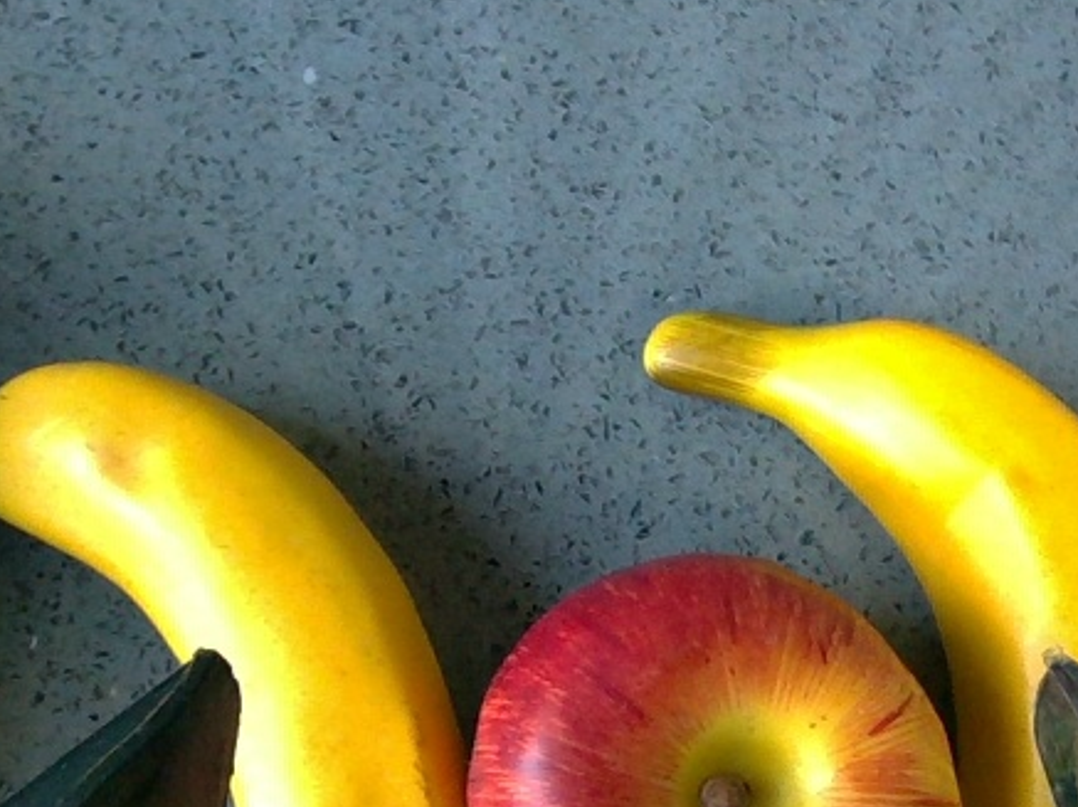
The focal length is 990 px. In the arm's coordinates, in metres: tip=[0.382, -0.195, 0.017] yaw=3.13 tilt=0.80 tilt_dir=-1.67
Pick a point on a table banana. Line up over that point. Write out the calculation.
Table banana: at (1037, 551)
Spot straight below the gripper: (583, 701)
Offset right in the image ≈ 0.082 m
Offset up in the image ≈ 0.027 m
Image right, in the arm's axes = (cos(yaw), sin(yaw)) = (cos(3.13), sin(3.13)) = (-1.000, 0.012)
Image up, in the arm's axes = (-sin(yaw), cos(yaw)) = (-0.012, -1.000)
Move = offset right · image right + offset up · image up = 0.082 · (-1.000, 0.012) + 0.027 · (-0.012, -1.000) = (-0.082, -0.026) m
New position = tip + move = (0.382, -0.195) + (-0.082, -0.026) = (0.300, -0.221) m
Distance to move = √((-0.082)² + (-0.026)²) = 0.086 m
Lined up already (within 0.02 m)? 0.086 ≥ 0.02, so no
